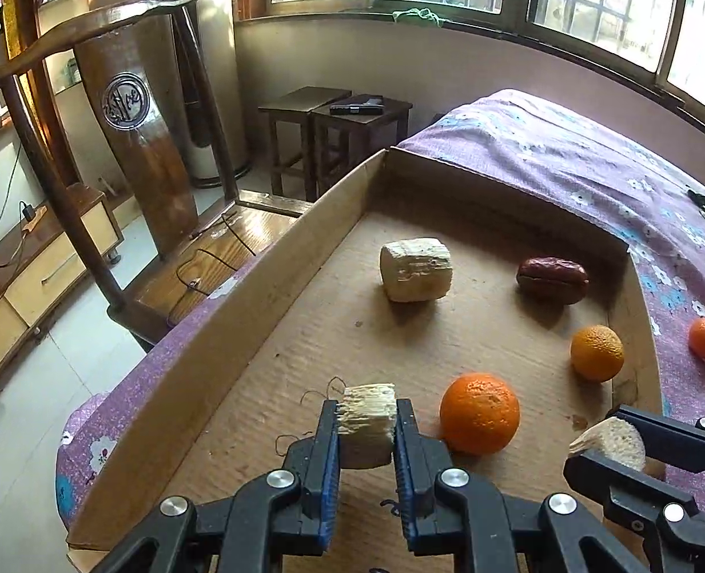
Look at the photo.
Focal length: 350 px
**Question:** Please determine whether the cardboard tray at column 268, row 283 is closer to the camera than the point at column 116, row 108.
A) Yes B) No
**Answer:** A)

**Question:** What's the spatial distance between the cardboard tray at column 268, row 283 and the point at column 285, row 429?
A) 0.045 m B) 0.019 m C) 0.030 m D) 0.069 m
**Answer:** D)

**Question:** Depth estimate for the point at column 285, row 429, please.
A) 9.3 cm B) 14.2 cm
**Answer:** B)

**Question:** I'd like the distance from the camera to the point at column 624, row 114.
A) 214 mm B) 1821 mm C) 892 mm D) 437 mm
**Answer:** C)

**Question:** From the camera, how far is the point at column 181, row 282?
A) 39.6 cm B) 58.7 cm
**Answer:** B)

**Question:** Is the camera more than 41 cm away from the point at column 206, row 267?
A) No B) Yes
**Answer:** B)

